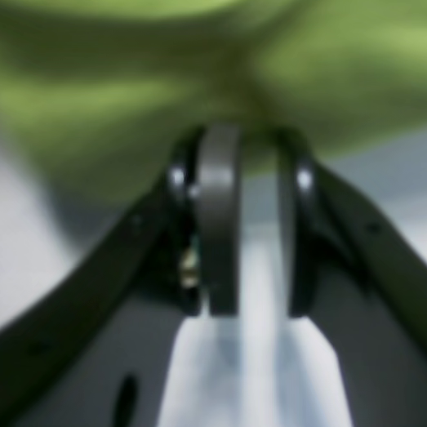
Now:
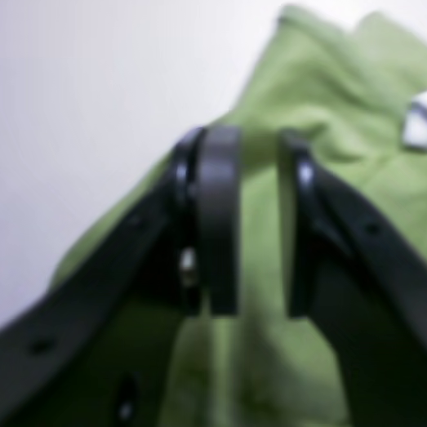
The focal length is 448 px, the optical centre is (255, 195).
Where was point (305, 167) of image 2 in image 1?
on the gripper
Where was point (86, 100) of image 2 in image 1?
out of view
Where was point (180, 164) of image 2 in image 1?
on the gripper
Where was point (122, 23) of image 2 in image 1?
out of view
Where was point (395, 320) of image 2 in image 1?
on the gripper
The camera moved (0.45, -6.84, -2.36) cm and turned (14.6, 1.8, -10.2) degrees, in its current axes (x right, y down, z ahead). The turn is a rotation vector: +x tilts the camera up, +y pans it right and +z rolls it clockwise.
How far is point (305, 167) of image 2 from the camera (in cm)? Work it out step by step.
In image 1: it moves with the camera, so can't triangulate
Depth ≈ 9.9 cm
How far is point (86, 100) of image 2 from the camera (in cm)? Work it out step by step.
In image 1: out of view, so can't triangulate
Depth ≈ 22.3 cm
